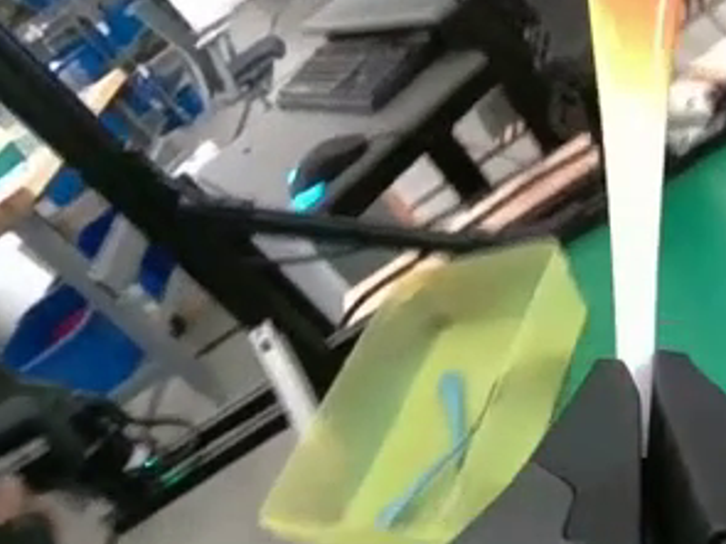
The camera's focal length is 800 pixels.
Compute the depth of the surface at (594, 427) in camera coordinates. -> About 80 mm
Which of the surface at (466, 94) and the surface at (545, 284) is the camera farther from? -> The surface at (466, 94)
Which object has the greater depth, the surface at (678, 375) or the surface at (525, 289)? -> The surface at (525, 289)
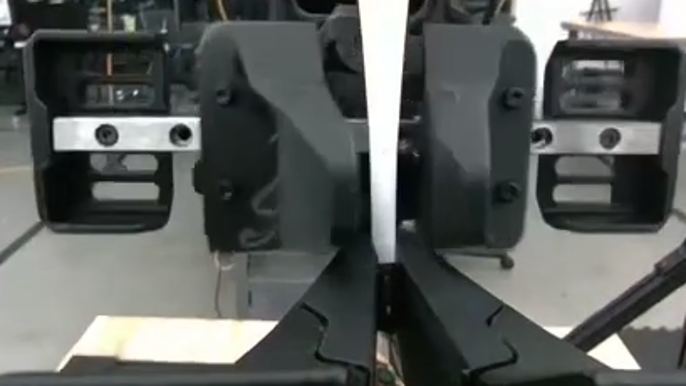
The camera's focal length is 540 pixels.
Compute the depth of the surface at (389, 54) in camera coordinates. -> About 101 mm
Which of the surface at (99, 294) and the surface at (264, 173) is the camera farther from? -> The surface at (99, 294)
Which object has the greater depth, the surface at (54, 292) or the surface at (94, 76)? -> The surface at (54, 292)
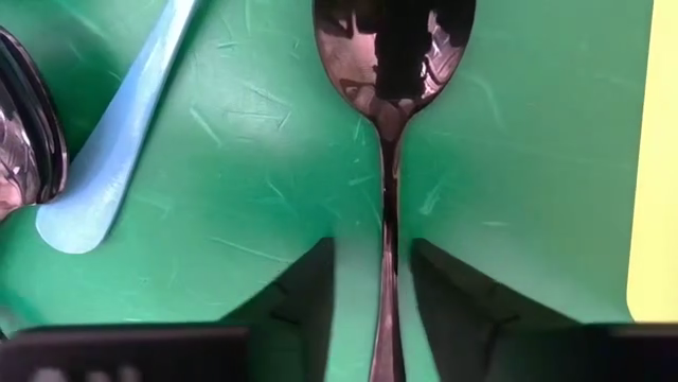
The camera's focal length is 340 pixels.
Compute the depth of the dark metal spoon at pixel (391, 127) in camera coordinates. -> About 92 mm
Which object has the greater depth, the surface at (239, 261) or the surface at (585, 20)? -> The surface at (239, 261)
